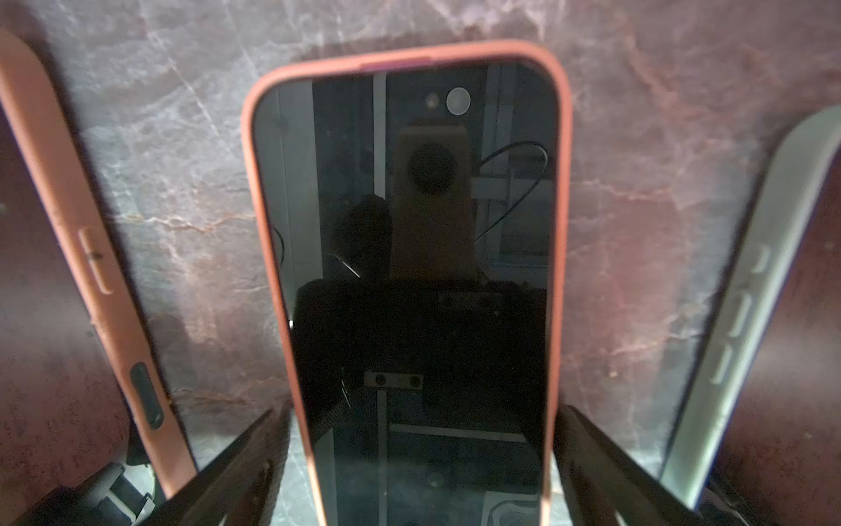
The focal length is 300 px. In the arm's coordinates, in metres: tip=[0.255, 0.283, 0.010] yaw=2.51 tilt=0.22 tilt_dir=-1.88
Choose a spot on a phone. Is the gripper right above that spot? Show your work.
Phone: at (369, 214)
Where the gripper would land: (417, 426)
Offset right in the image: about -0.011 m
Offset up in the image: about 0.065 m
Image right, in the arm's axes = (cos(yaw), sin(yaw)) = (cos(2.51), sin(2.51)) = (-0.807, 0.590)
Image up, in the arm's axes = (-sin(yaw), cos(yaw)) = (-0.590, -0.807)
Move = offset right * image right + offset up * image up = -0.011 * (-0.807, 0.590) + 0.065 * (-0.590, -0.807) = (-0.029, -0.059) m
Goal = tip + move = (0.255, 0.283) + (-0.029, -0.059) = (0.226, 0.224) m
Length of the move = sqrt((-0.029)^2 + (-0.059)^2) = 0.066 m
Lined up (within 0.02 m)? 0.066 >= 0.02, so no
